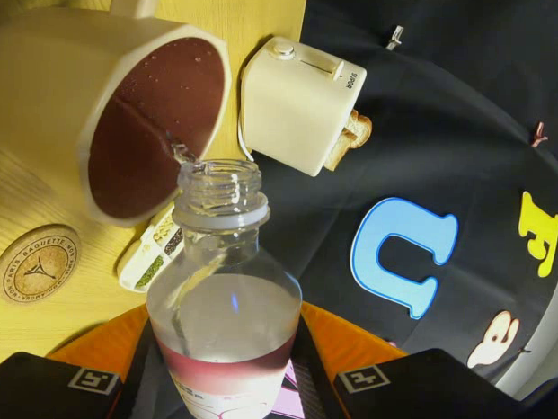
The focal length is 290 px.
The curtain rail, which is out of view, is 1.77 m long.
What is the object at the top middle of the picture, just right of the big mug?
It is a small toy-like toaster with slices of bread sticking out of it.

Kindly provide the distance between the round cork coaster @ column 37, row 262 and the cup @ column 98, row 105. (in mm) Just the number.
200

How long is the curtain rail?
The curtain rail is 1.77 m long.

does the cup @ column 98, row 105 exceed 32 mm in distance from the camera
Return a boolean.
True

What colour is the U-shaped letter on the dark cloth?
The U-shaped letter is light blue.

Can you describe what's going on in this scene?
A gripper is holding a clear plastic bottle with its open neck at the mouth of a large mug, as if pouring. Around them are a toaster with bread, a round wooden-looking disc and some letter-shaped pieces. The background is part light wood and part dark cloth.

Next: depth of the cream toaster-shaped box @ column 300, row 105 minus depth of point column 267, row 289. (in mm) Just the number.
256

